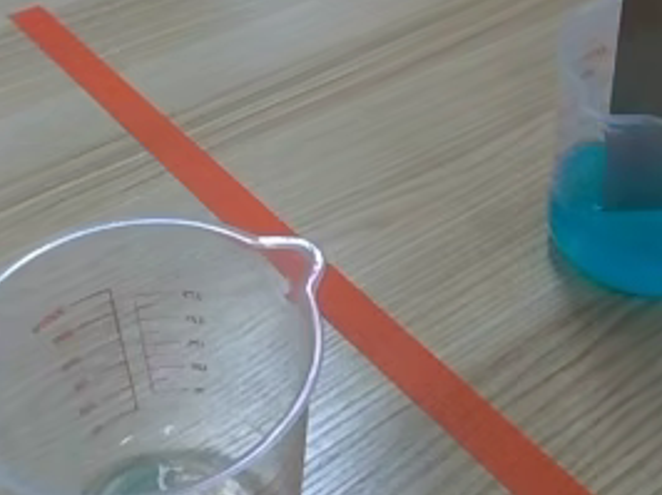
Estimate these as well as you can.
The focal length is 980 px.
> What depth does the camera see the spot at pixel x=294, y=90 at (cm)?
Around 47.6 centimeters.
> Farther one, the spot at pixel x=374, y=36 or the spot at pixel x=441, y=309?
Farther: the spot at pixel x=374, y=36
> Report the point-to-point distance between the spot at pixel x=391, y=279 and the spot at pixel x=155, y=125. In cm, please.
Best guess: 14.6 centimeters.
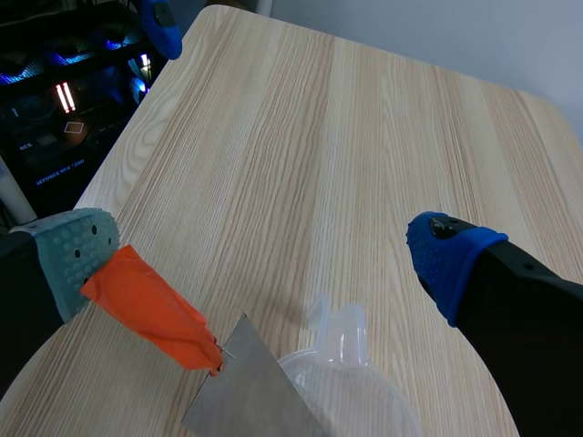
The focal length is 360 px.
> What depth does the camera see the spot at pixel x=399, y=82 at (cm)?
Around 51.9 centimeters.
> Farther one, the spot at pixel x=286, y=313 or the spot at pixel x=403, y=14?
Farther: the spot at pixel x=403, y=14
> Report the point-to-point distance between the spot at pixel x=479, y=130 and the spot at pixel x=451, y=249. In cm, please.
Best guess: 47.0 centimeters.
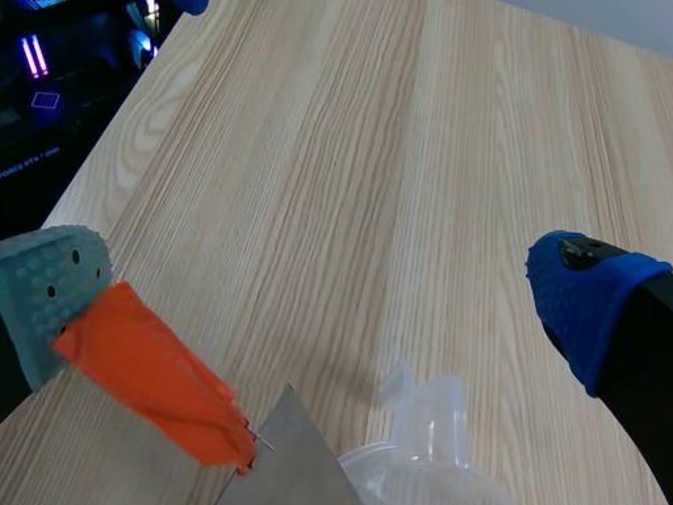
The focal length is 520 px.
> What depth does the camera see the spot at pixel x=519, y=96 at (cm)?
Around 45.7 centimeters.
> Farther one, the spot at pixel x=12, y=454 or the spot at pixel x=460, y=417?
Farther: the spot at pixel x=460, y=417
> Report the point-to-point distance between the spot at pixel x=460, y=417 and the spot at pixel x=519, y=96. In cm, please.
Best guess: 30.8 centimeters.
